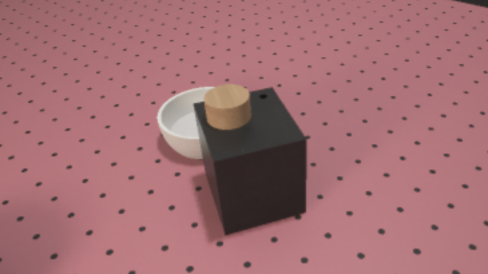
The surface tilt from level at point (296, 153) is 90°.
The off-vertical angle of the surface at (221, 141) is 90°.
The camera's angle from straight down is 53°.
